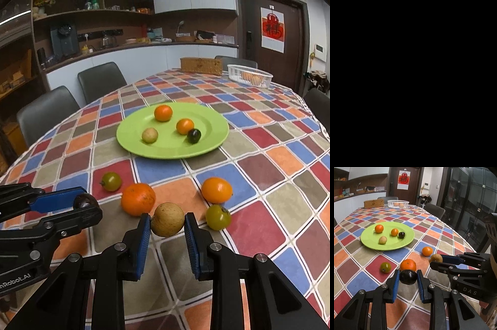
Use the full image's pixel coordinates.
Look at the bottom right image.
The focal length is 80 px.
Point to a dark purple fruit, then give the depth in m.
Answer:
(408,277), 0.105 m

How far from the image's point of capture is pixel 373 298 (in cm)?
5.6

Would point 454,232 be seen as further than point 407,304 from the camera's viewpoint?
Yes

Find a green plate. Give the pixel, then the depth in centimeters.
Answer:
(368, 241), 23.8 centimeters

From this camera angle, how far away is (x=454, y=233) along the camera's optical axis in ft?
1.54

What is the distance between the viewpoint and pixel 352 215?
493 millimetres

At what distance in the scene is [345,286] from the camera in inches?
4.42

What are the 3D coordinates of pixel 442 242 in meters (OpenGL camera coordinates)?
(0.129, 0.030, -0.348)

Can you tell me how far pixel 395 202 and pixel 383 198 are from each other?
1.865ft

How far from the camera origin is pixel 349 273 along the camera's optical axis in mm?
142

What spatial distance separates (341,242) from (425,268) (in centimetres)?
35.4

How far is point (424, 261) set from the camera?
23.3 centimetres

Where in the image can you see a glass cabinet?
(471, 198)

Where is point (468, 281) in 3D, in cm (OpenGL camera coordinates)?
(7.5, -4.4, -8.0)

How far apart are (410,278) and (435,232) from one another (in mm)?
350

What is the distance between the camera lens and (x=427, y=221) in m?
0.54

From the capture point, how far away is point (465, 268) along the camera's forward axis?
0.24m

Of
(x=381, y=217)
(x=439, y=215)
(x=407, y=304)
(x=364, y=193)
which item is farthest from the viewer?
(x=364, y=193)

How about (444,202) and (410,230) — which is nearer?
(410,230)

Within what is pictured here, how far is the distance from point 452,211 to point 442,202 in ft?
1.35
